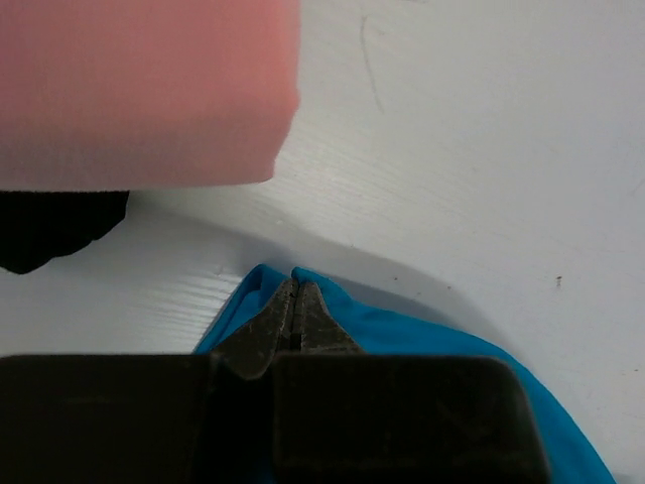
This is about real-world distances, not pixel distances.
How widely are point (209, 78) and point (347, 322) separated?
137 millimetres

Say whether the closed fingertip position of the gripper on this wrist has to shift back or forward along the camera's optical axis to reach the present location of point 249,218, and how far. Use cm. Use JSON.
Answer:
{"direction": "forward", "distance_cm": 2.2}

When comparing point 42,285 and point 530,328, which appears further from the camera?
point 530,328

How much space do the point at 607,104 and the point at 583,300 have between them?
130mm

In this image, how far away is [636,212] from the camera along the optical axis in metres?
0.26

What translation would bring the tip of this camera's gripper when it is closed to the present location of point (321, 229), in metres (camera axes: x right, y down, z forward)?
(0.009, -0.024, 0.035)

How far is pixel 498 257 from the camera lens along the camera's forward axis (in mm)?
230

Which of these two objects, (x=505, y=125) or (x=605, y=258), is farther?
(x=605, y=258)

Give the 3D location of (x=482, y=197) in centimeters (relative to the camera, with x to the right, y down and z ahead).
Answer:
(9.0, -2.6, 21.3)

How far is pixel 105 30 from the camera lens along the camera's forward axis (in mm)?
71

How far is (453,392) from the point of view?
0.03 metres

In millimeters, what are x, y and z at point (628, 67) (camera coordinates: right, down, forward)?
(177, -101, 222)

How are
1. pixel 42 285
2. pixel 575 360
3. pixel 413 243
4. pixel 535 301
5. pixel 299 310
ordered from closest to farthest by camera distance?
1. pixel 299 310
2. pixel 42 285
3. pixel 413 243
4. pixel 535 301
5. pixel 575 360

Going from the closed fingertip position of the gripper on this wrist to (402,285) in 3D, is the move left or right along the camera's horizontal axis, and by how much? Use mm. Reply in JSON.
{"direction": "right", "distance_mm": 52}

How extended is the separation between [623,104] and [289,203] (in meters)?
0.21

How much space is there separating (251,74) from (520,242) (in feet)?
0.68

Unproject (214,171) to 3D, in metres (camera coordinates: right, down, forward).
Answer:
(-0.024, -0.018, 0.095)

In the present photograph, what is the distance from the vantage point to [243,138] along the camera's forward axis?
89 mm

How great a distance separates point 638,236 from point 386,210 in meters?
0.20

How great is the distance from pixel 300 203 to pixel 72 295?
0.10 metres

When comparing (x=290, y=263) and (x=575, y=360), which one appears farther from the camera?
(x=575, y=360)

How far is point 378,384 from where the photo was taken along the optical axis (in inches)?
1.29

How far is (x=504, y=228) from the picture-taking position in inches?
8.87

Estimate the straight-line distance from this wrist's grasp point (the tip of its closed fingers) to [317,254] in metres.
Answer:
0.04

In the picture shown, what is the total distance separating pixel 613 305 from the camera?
28.6 cm

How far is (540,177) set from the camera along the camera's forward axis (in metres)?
0.22

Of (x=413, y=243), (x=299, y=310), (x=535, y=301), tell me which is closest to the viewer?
(x=299, y=310)
